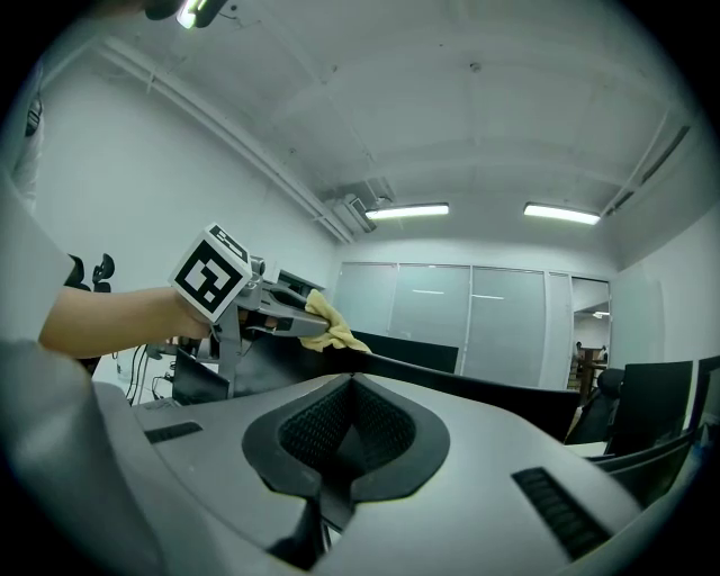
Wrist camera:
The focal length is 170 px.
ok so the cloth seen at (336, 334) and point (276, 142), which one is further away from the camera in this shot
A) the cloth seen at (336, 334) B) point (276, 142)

B

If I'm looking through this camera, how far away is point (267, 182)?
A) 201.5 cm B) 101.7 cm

A

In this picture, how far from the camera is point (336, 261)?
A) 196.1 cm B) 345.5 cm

B

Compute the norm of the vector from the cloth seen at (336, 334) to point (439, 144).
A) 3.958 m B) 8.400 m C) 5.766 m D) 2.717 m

D

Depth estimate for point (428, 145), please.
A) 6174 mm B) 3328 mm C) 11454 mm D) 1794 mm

D

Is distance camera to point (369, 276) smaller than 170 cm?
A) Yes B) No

B

